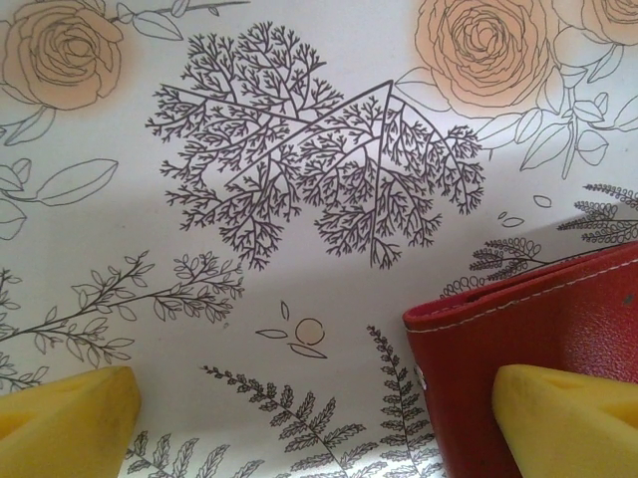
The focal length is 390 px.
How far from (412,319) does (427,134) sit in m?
0.048

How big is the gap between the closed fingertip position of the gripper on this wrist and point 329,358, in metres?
0.008

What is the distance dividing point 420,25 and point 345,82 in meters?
0.025

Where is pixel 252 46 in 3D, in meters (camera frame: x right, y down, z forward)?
(-0.017, -0.048, 0.096)

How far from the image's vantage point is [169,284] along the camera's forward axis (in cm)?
9.7

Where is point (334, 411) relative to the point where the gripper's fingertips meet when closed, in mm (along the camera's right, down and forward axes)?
(1, 11, 8)

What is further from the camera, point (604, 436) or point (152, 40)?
point (152, 40)

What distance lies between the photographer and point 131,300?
0.096 m

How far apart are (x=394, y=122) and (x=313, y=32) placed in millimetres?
31

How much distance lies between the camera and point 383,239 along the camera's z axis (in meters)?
0.101

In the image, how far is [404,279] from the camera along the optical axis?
0.102 m

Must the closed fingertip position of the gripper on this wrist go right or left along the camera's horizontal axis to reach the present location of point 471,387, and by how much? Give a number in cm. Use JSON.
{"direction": "right", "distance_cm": 3.4}

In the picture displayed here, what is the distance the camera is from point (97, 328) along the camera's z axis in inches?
3.76

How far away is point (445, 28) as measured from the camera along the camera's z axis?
10.1cm

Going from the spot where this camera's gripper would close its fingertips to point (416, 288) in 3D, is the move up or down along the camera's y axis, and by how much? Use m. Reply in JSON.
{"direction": "up", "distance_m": 0.021}

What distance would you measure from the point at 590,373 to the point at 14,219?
145 mm

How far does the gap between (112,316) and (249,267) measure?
0.036 metres

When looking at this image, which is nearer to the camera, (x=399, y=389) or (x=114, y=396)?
(x=114, y=396)

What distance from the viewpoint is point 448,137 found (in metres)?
0.102

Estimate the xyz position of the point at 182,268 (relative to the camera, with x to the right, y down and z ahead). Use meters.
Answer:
(-0.035, 0.007, 0.097)

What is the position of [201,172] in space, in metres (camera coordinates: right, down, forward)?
(-0.030, -0.017, 0.096)

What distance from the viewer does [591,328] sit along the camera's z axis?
92 mm

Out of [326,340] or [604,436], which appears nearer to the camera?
[604,436]

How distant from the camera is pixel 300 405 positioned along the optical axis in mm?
101

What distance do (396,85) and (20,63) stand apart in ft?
0.299
